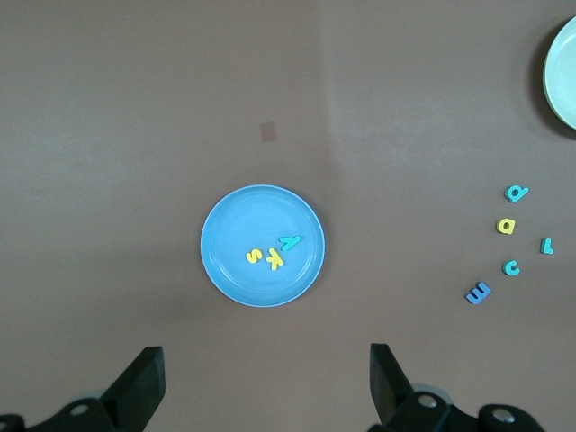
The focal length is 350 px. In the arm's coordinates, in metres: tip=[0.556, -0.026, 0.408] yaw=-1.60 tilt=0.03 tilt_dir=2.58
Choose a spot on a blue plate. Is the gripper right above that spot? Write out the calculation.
Blue plate: pixel (263, 247)
Where the gripper would land: (288, 230)
Gap right in the image ≈ -0.041 m
Gap up in the image ≈ -0.026 m
Image right, in the arm's axes = (cos(yaw), sin(yaw)) = (cos(-1.60), sin(-1.60)) = (-0.029, -1.000)
Image up, in the arm's axes = (-sin(yaw), cos(yaw)) = (1.000, -0.029)
Move = gap right · image right + gap up · image up = -0.041 · (-0.029, -1.000) + (-0.026) · (1.000, -0.029) = (-0.025, 0.042) m
Goal = tip + move = (0.556, -0.026) + (-0.025, 0.042) = (0.531, 0.016) m
Distance to move = √((-0.025)² + 0.042²) = 0.049 m
Lined up (within 0.02 m)? 0.049 ≥ 0.02, so no
